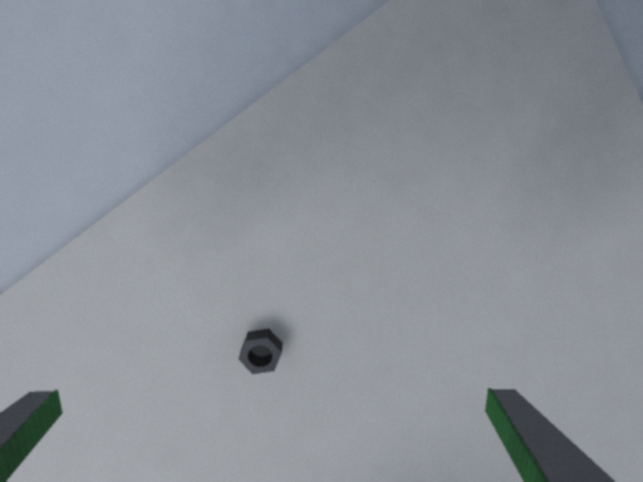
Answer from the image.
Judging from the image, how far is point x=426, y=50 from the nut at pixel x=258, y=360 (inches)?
About 4.4 in

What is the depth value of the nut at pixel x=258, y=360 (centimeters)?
About 15.2 cm

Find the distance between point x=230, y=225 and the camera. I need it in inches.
About 5.5 in

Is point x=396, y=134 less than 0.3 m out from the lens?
Yes

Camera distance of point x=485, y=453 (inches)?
About 6.7 in

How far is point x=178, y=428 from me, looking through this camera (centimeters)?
About 16.3 cm

